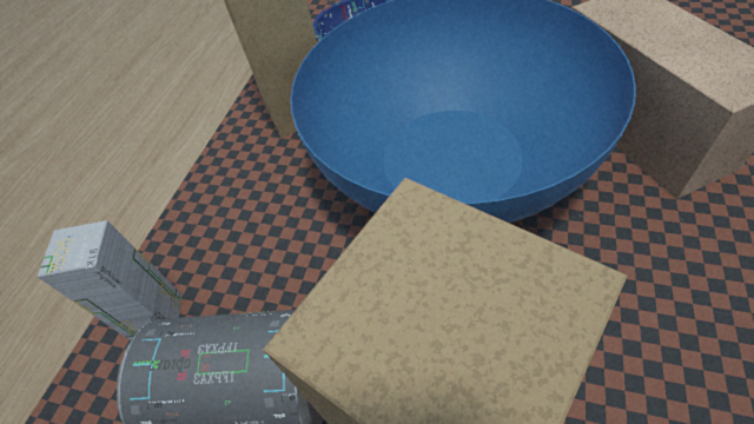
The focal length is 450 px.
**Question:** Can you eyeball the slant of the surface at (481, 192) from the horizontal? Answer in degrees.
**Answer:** 0

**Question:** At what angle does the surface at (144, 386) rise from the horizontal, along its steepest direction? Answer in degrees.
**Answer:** 25

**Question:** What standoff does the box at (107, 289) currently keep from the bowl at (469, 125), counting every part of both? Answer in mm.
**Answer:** 135

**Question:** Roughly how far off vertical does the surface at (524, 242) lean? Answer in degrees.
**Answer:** 90

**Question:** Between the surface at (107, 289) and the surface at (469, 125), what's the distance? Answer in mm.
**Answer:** 332

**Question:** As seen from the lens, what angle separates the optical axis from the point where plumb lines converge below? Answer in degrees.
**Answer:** 38

